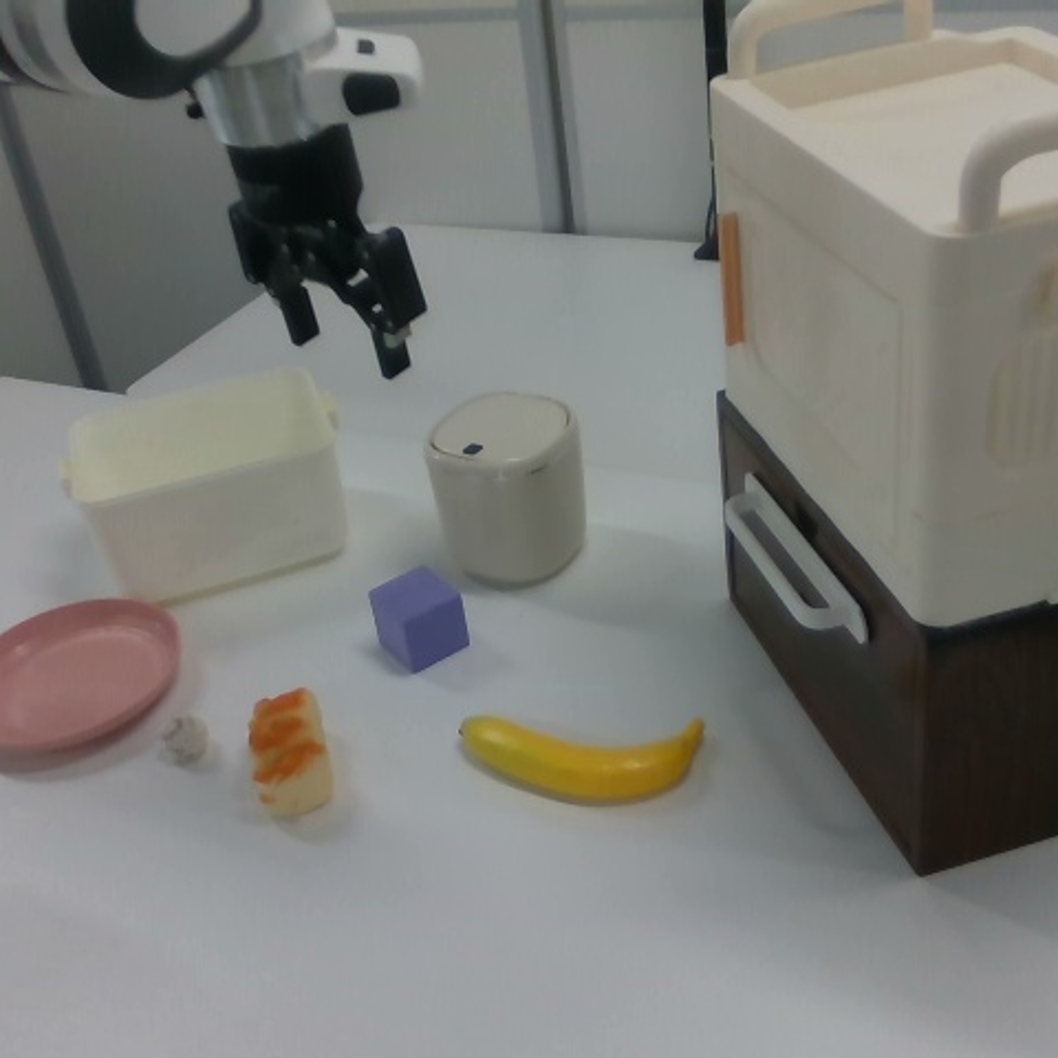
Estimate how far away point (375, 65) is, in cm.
76.1
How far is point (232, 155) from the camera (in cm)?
79.9
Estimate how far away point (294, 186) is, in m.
0.793
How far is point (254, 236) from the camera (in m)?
0.890
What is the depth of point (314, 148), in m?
0.786
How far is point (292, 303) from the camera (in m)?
0.913
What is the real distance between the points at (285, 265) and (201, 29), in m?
0.207
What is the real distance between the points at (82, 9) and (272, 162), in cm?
15.8
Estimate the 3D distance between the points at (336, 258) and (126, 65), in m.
0.199
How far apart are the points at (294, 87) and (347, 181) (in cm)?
7.3
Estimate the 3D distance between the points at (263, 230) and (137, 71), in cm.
21.8
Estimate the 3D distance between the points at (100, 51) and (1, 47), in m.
0.075
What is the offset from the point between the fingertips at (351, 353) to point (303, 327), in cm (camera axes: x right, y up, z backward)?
-3.6, 2.1, -1.7
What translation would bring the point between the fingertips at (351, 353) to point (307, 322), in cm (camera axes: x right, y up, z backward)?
-3.3, 2.4, -1.9
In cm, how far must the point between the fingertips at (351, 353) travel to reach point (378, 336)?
6.1
